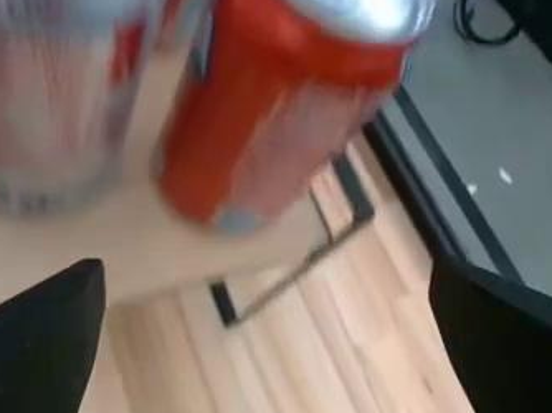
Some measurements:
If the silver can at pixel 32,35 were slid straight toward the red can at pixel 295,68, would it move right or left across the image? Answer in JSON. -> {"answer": "right"}
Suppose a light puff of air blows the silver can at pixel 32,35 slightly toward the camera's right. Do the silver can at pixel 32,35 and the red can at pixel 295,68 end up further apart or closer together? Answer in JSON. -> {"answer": "closer together"}
